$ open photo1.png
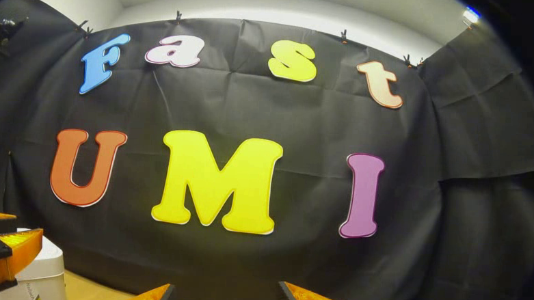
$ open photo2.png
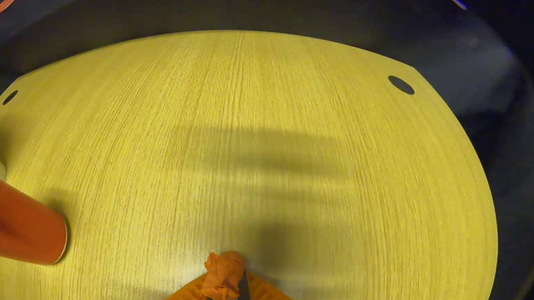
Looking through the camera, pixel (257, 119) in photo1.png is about 0.683 metres away.
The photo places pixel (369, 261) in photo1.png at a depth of 0.617 metres.
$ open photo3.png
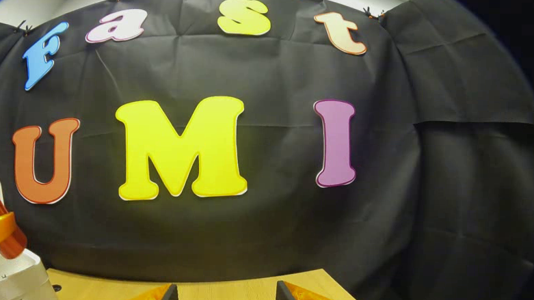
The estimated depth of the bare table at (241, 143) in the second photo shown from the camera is 0.217 metres.
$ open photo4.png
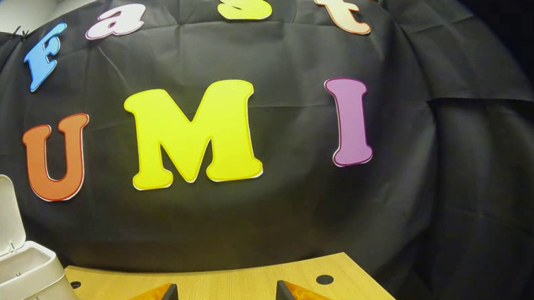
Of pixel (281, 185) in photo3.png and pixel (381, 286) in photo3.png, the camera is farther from pixel (381, 286) in photo3.png.
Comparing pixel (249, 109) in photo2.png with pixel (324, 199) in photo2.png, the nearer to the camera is pixel (324, 199) in photo2.png.
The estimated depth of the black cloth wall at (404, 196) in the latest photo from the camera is 0.718 metres.
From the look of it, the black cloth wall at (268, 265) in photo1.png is 0.562 metres from the camera.
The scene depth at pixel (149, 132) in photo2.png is 0.213 metres.
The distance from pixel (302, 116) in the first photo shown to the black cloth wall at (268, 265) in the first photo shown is 0.546 metres.
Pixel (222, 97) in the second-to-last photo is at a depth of 0.595 metres.
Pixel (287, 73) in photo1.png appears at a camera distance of 0.783 metres.
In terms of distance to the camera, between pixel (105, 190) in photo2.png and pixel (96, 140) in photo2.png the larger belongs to pixel (96, 140) in photo2.png.
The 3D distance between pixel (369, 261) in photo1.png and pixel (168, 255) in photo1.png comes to 0.683 metres.
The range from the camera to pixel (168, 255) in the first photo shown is 0.517 metres.
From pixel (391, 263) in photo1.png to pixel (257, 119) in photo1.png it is 0.770 metres.
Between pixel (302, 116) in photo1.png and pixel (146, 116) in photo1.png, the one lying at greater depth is pixel (302, 116) in photo1.png.
